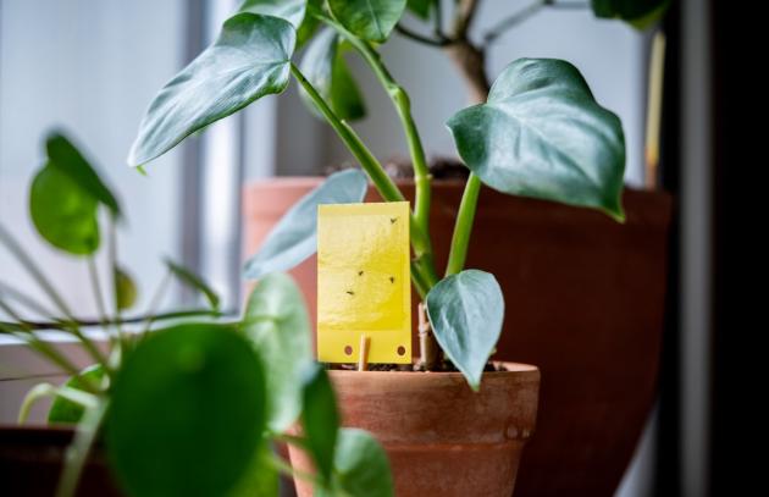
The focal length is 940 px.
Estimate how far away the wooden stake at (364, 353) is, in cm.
72.8
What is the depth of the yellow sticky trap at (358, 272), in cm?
72.9
